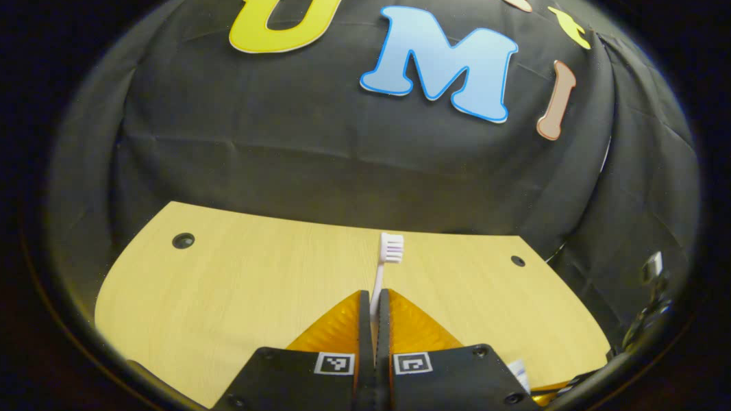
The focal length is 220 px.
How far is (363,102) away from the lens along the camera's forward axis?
44.4 centimetres

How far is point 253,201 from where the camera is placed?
0.536 metres

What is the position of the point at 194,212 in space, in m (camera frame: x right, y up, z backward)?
(-0.473, -0.025, -0.469)

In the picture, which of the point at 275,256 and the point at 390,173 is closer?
the point at 275,256

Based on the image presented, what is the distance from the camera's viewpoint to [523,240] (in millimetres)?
690

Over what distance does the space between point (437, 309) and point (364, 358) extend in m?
0.372

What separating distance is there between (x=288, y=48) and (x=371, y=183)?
434 mm

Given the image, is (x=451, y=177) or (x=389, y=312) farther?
(x=451, y=177)

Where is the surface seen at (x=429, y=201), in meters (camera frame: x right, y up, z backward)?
(0.175, 0.013, -0.576)

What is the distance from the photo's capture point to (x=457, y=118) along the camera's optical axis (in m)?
0.473

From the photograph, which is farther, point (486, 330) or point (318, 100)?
point (318, 100)

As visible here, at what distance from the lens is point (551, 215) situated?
61.1 centimetres

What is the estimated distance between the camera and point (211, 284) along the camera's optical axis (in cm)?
29.7

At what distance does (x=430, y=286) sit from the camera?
42.7cm

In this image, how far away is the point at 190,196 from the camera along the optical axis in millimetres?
510

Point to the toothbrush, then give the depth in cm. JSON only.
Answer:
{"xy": [386, 245], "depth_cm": 15.2}

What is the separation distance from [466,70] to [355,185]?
44.3cm

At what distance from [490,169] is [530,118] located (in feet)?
0.790
